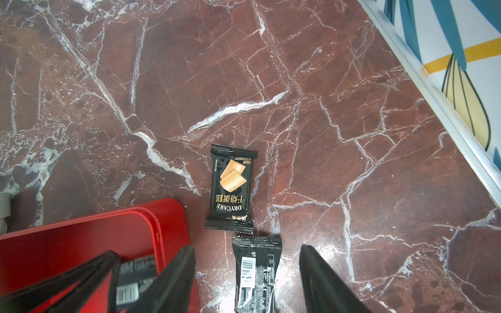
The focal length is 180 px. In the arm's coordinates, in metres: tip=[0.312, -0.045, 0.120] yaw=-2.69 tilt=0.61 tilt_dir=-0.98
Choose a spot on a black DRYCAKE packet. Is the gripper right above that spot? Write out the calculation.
Black DRYCAKE packet: at (230, 187)
Spot straight below the gripper: (256, 214)
Error right in the picture ≈ -0.028 m
Error up in the picture ≈ 0.029 m
Picture right, in the arm's axes = (cos(yaw), sin(yaw)) = (cos(-2.69), sin(-2.69)) = (-0.900, -0.436)
Picture up, in the arm's axes = (-sin(yaw), cos(yaw)) = (0.436, -0.900)
Move = error right × picture right + error up × picture up = -0.028 × (-0.900, -0.436) + 0.029 × (0.436, -0.900) = (0.038, -0.014) m
Goal = tip + move = (0.312, -0.045) + (0.038, -0.014) = (0.350, -0.059) m
Distance to move = √(0.038² + (-0.014)²) = 0.040 m
Lined up (within 0.02 m)? 0.040 ≥ 0.02, so no
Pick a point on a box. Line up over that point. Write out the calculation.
Box: at (67, 238)
Spot straight below the gripper: (256, 214)
Error right in the picture ≈ -0.237 m
Error up in the picture ≈ -0.033 m
Picture right, in the arm's axes = (cos(yaw), sin(yaw)) = (cos(-2.69), sin(-2.69)) = (-0.900, -0.436)
Picture up, in the arm's axes = (-sin(yaw), cos(yaw)) = (0.436, -0.900)
Move = error right × picture right + error up × picture up = -0.237 × (-0.900, -0.436) + (-0.033) × (0.436, -0.900) = (0.199, 0.133) m
Goal = tip + move = (0.312, -0.045) + (0.199, 0.133) = (0.511, 0.088) m
Distance to move = √(0.199² + 0.133²) = 0.239 m
Lined up before moving (within 0.02 m)? 0.239 ≥ 0.02, so no
